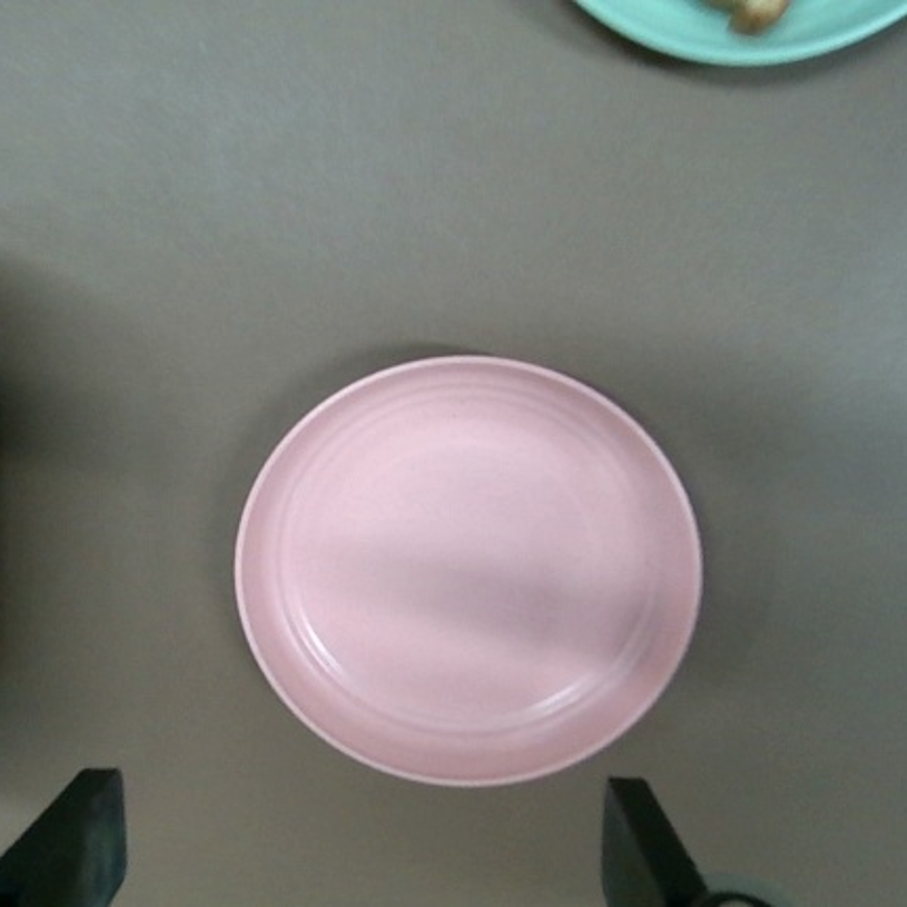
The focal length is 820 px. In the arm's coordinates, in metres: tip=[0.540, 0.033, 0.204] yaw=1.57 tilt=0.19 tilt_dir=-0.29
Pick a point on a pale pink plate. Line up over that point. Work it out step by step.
Pale pink plate: pixel (467, 544)
Spot straight below the gripper: (417, 526)
Offset right in the image ≈ 0.022 m
Offset up in the image ≈ -0.009 m
Image right, in the arm's axes = (cos(yaw), sin(yaw)) = (cos(1.57), sin(1.57)) = (0.001, 1.000)
Image up, in the arm's axes = (-sin(yaw), cos(yaw)) = (-1.000, 0.001)
Move = offset right * image right + offset up * image up = 0.022 * (0.001, 1.000) + (-0.009) * (-1.000, 0.001) = (0.009, 0.022) m
Goal = tip + move = (0.540, 0.033) + (0.009, 0.022) = (0.549, 0.055) m
Length of the move = sqrt(0.009^2 + 0.022^2) = 0.024 m
Lined up already (within 0.02 m)? 0.024 >= 0.02, so no
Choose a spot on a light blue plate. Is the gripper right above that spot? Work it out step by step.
Light blue plate: pixel (683, 36)
Spot straight below the gripper: (417, 526)
Offset right in the image ≈ 0.100 m
Offset up in the image ≈ 0.188 m
Image right, in the arm's axes = (cos(yaw), sin(yaw)) = (cos(1.57), sin(1.57)) = (0.001, 1.000)
Image up, in the arm's axes = (-sin(yaw), cos(yaw)) = (-1.000, 0.001)
Move = offset right * image right + offset up * image up = 0.100 * (0.001, 1.000) + 0.188 * (-1.000, 0.001) = (-0.188, 0.100) m
Goal = tip + move = (0.540, 0.033) + (-0.188, 0.100) = (0.352, 0.133) m
Length of the move = sqrt((-0.188)^2 + 0.100^2) = 0.213 m
Lined up (within 0.02 m)? 0.213 >= 0.02, so no
